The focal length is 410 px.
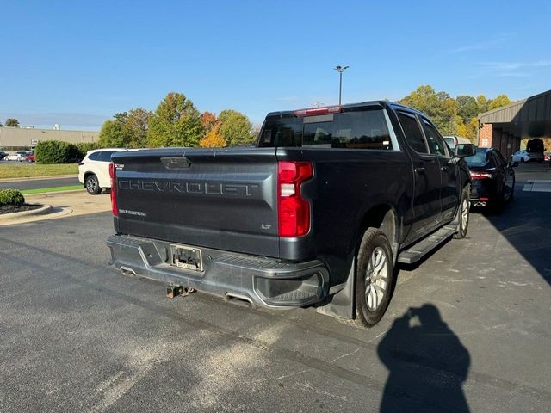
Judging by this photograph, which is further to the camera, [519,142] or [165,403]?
[519,142]

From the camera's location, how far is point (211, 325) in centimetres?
388

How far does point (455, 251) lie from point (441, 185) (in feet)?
5.18

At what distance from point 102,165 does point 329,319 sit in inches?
526

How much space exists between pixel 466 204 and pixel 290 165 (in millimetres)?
5797

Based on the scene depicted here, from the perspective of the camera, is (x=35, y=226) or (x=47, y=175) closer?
(x=35, y=226)

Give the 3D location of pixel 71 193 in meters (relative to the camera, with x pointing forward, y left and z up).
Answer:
(16.14, 7.98, 0.52)

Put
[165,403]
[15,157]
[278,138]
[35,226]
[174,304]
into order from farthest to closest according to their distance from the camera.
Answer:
[15,157] → [35,226] → [278,138] → [174,304] → [165,403]

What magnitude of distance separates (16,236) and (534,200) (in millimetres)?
13644

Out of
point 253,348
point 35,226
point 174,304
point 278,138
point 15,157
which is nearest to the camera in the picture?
point 253,348

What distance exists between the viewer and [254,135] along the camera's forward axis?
3147 inches

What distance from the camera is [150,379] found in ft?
9.73

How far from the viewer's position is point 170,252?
3.55 m

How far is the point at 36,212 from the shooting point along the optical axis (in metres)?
10.4

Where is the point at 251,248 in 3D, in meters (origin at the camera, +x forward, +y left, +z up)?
(3.02, 0.17, -0.31)

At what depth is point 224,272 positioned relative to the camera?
3.06 m

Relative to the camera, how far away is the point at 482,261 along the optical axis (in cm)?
599

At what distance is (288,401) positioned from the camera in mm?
2695

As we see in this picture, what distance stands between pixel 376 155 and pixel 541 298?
102 inches

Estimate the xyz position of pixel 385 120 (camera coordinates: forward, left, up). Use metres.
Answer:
(4.53, -1.20, 0.94)

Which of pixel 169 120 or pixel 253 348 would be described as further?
pixel 169 120

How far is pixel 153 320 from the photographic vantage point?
13.2ft

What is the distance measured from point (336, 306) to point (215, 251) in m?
1.11
